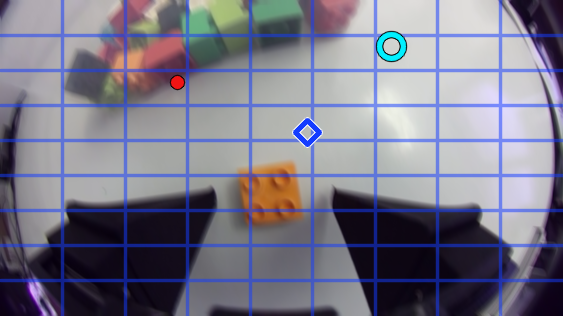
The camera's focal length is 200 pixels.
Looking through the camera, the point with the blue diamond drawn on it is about 12.7cm away.
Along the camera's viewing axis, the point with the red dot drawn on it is 14.1cm out.
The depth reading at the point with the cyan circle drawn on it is 13.5cm.
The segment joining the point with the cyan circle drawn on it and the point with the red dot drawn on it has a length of 18.2cm.
